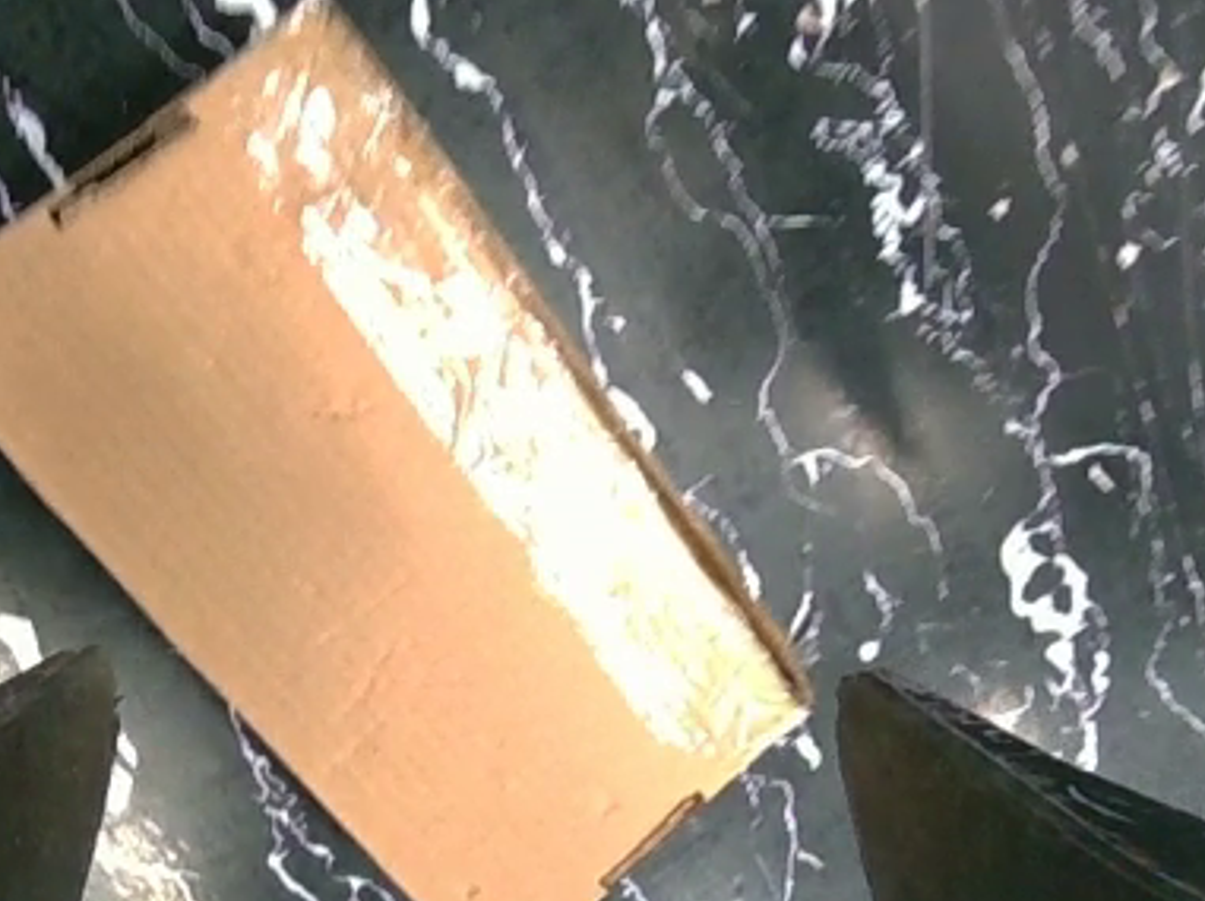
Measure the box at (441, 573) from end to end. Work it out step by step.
True size ≈ 17.6 cm
Opposite edges: (106, 155), (654, 839)
Size in the image = √((654 − 106)² + (839 − 155)²) = 876 px
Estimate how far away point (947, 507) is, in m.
0.347
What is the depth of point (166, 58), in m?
0.255
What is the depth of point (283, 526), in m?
0.231
